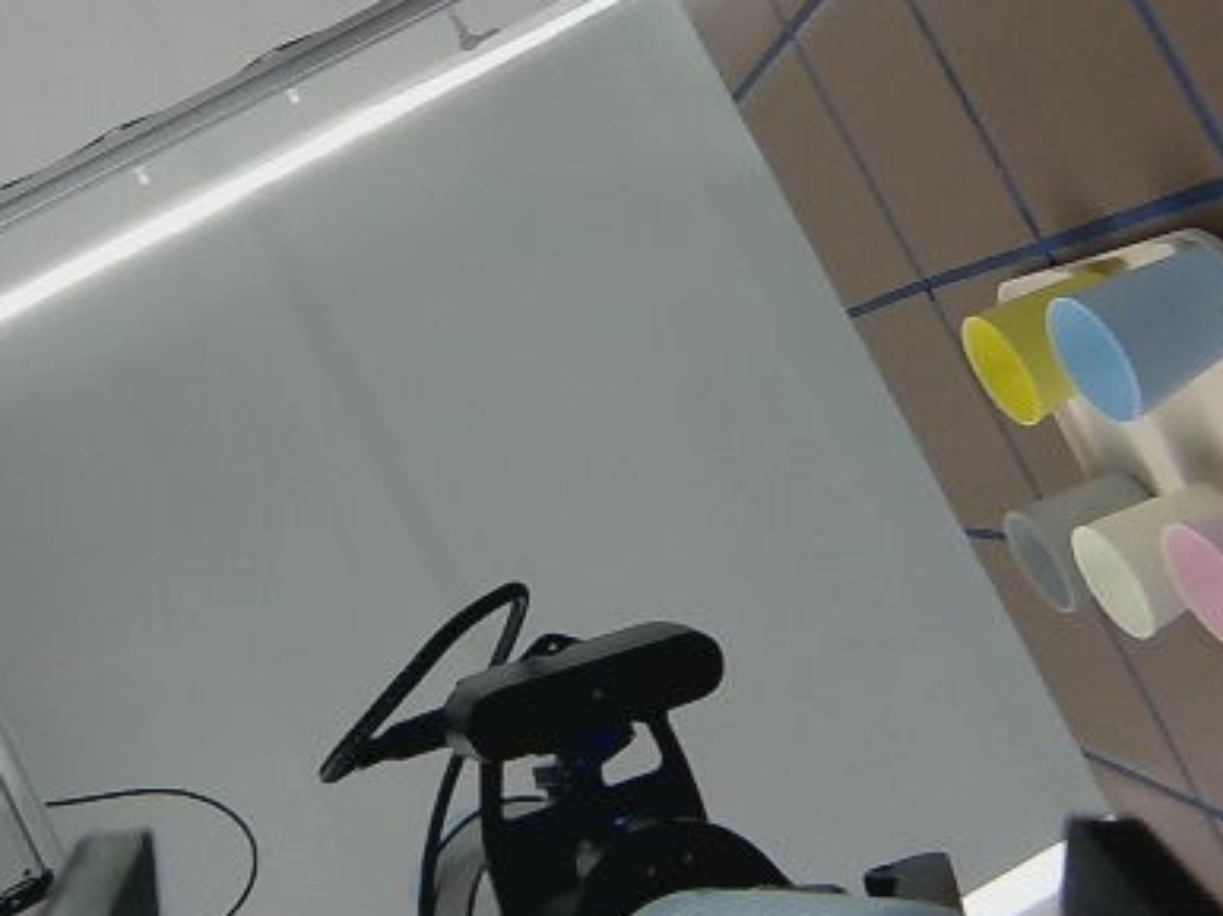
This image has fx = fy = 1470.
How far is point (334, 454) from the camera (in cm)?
249.1
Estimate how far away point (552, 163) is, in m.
2.531
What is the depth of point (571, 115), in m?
2.537
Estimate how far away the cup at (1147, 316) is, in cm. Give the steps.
Real size ≈ 6.2 cm
Edges: (1126, 273), (1181, 384)
Apparent size = √((1181 - 1126)² + (384 - 273)²) = 124 px
Depth = focal length × real size / apparent size = 1470 × 6.2 / 124 = 73.5 cm
